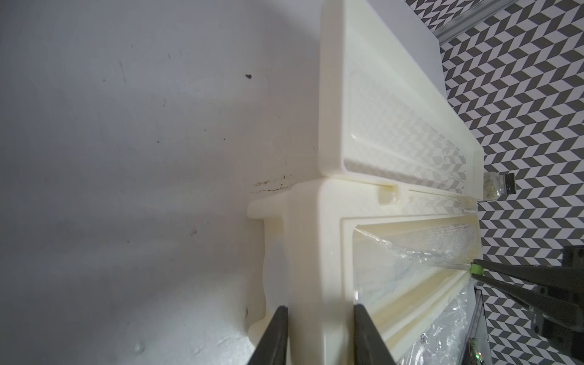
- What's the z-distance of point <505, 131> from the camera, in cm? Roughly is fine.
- Roughly 56 centimeters.
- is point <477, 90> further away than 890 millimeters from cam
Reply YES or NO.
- NO
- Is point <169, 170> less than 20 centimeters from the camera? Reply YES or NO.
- YES
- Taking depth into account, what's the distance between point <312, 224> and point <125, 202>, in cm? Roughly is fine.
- 9 centimeters or so.
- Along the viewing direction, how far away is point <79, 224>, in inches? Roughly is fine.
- Estimated at 3 inches.
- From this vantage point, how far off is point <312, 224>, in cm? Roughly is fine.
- About 7 centimeters from the camera.
